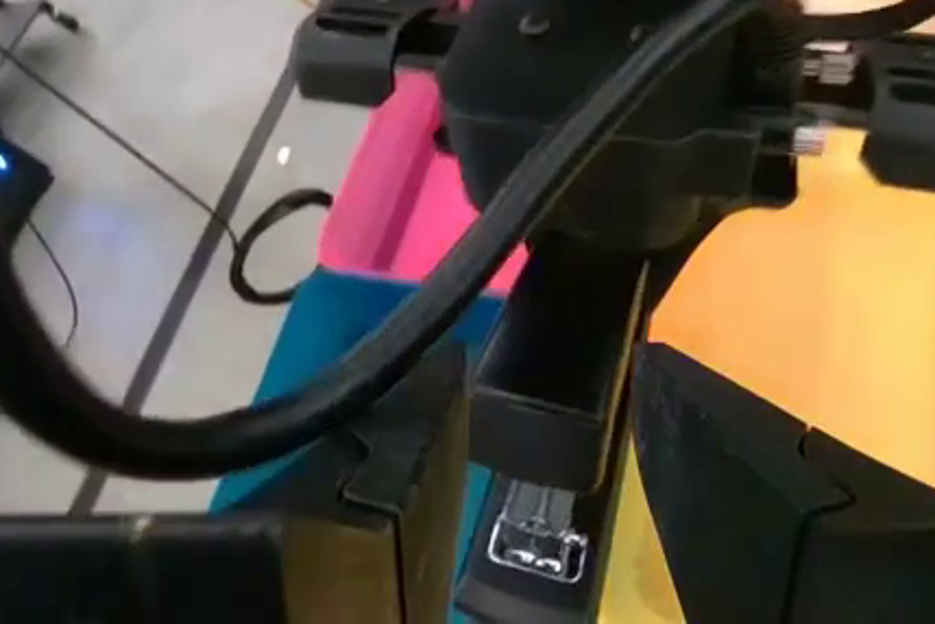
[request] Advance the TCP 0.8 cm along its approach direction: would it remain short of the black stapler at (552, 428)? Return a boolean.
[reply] true
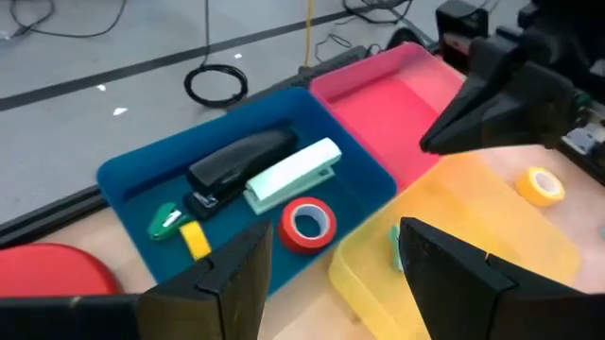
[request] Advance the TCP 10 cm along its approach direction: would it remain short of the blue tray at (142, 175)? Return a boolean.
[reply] true
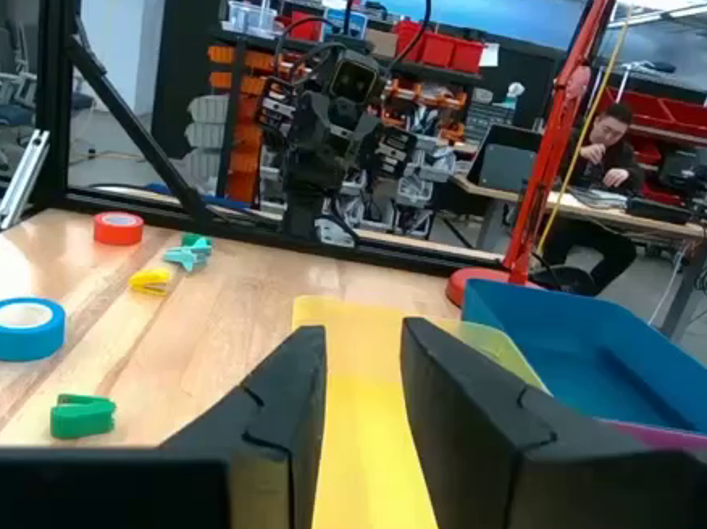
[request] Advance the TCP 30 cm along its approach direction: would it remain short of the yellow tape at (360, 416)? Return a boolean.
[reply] false
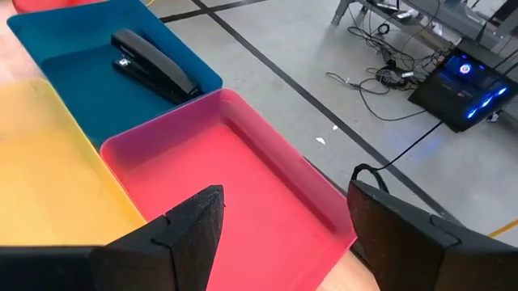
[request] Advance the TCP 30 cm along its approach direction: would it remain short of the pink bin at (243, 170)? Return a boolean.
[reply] false
